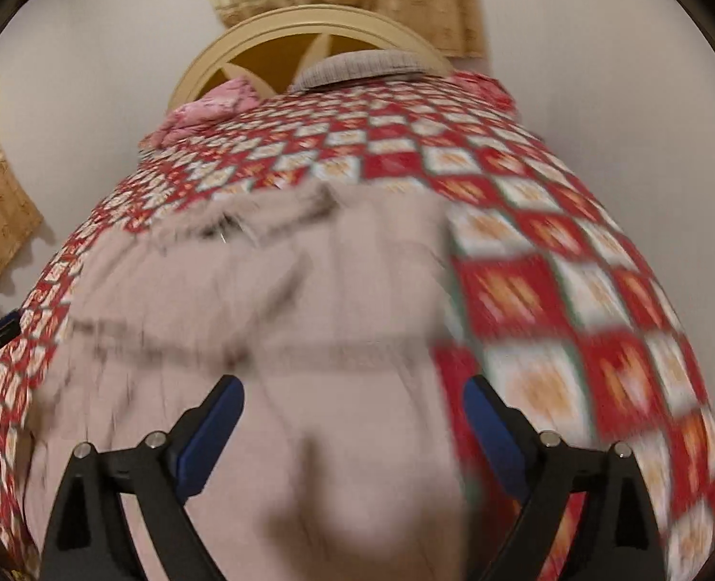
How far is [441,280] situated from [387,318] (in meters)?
0.066

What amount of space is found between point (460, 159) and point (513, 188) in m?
0.114

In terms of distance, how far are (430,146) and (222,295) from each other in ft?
1.449

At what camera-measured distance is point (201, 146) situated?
0.907m

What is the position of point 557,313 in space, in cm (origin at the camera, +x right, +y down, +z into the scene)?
(17.1, 1.9, 21.0)

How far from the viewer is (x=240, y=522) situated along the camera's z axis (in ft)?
0.365

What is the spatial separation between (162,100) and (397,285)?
2227 millimetres

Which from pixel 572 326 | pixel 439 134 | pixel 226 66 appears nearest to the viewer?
pixel 572 326

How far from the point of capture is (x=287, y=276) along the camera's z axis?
0.238 m

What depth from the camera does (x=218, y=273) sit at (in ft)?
0.897

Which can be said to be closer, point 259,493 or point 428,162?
point 259,493

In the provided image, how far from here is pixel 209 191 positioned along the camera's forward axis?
53.2cm

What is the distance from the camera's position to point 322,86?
111.4 centimetres

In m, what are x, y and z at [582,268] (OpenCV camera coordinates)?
(0.235, -0.024, 0.241)

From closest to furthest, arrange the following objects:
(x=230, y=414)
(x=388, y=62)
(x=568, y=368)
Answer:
(x=230, y=414) → (x=568, y=368) → (x=388, y=62)

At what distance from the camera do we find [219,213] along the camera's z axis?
382 millimetres

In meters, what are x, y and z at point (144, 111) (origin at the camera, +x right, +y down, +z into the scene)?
(-1.526, -1.315, 1.413)

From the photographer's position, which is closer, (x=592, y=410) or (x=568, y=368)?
(x=592, y=410)

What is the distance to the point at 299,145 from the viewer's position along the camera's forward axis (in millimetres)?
606

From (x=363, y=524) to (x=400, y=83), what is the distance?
142.4 cm

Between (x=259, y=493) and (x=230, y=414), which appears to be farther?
(x=259, y=493)

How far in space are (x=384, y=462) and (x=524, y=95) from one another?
2.026 meters

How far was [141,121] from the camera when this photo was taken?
4.801ft
